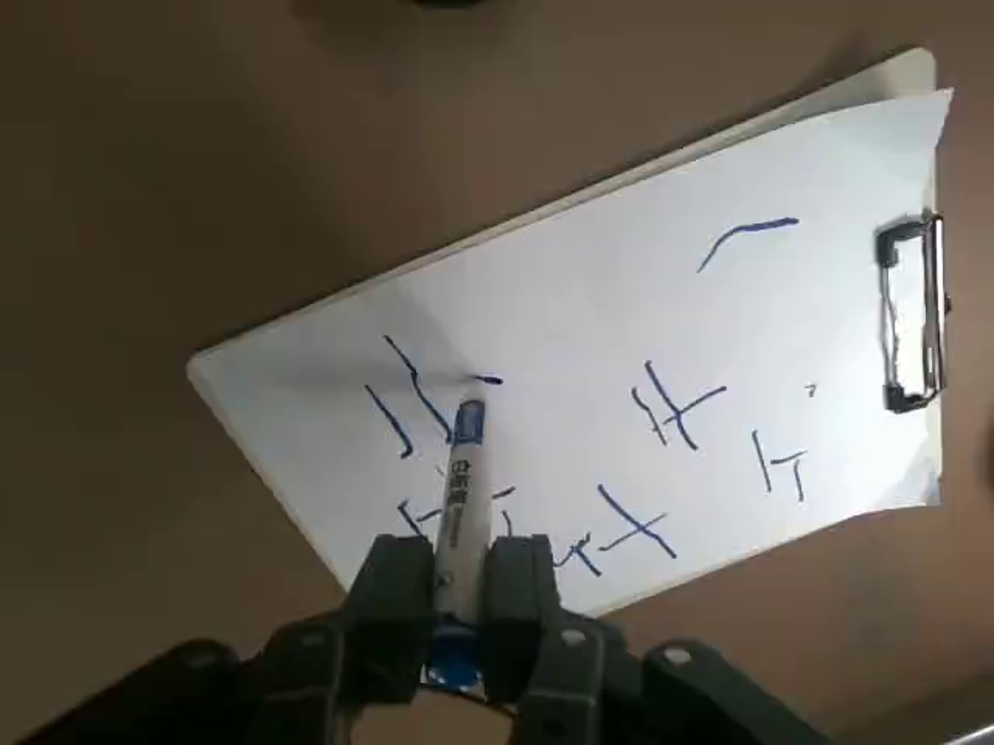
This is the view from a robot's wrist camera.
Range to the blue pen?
I'd estimate 15.5 cm.

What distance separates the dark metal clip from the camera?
It's about 26.7 cm away.

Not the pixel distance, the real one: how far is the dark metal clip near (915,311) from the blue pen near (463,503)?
It's about 23.4 cm.

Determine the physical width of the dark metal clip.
Probably around 3.1 cm.

